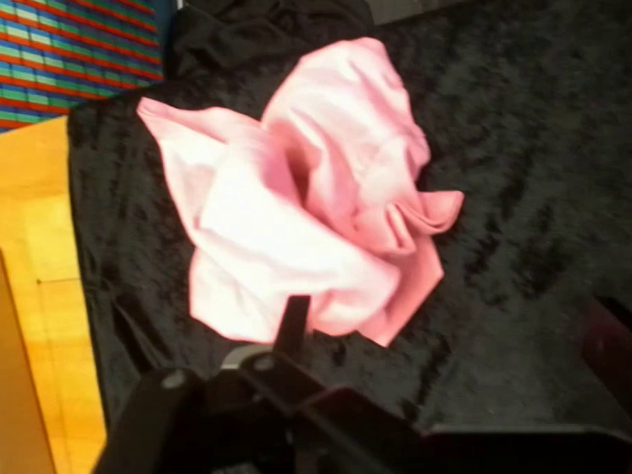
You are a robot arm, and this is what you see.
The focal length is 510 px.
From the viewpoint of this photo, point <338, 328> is 289mm away.
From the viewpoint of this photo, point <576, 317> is 283mm away.
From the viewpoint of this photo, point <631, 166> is 264mm away.
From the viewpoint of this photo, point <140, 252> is 435mm away.
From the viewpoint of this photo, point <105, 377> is 465mm away.
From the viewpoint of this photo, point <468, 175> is 306mm away.
